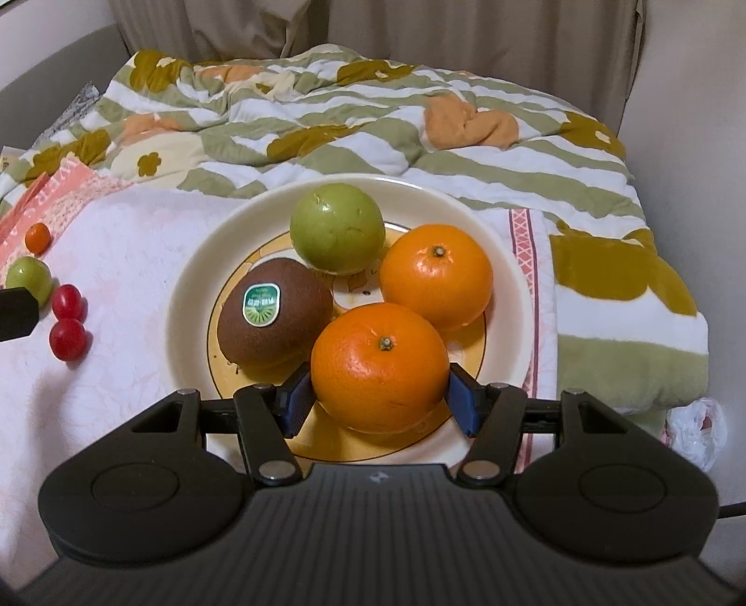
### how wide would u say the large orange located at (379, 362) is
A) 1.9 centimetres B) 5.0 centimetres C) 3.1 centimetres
B)

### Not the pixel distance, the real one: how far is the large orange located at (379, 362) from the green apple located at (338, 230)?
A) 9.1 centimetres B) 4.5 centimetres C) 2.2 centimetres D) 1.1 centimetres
A)

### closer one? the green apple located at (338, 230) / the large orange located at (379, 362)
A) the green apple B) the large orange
B)

